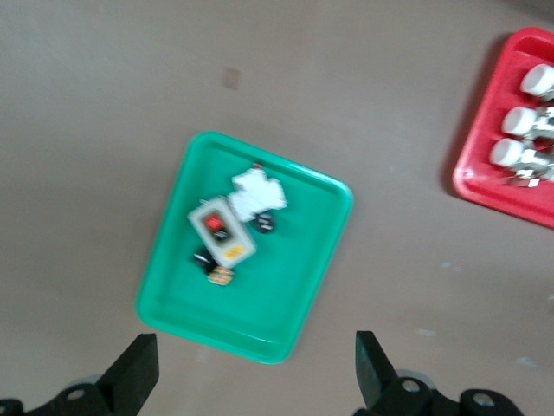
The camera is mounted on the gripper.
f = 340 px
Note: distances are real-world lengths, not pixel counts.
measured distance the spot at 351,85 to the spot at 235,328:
0.442 metres
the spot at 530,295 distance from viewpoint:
0.590 metres
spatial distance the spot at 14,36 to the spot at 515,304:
0.916 metres
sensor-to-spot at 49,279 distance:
0.556 metres
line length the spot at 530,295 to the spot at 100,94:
0.792 metres
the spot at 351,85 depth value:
0.515 metres
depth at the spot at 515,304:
0.592 metres
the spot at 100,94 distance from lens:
0.506 metres
